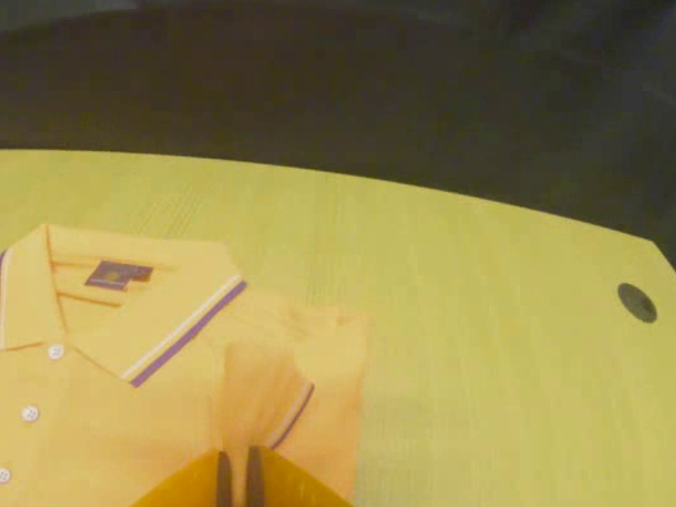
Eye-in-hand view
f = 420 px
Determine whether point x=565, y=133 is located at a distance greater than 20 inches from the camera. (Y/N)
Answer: N
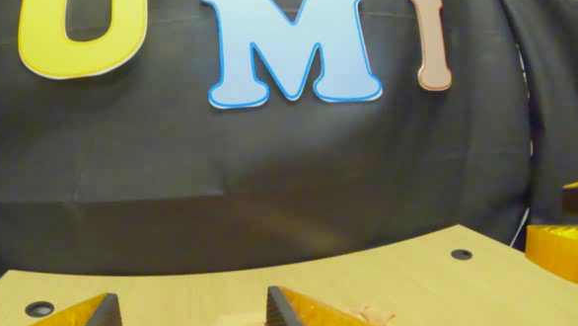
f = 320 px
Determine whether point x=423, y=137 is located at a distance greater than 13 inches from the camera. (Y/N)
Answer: Y
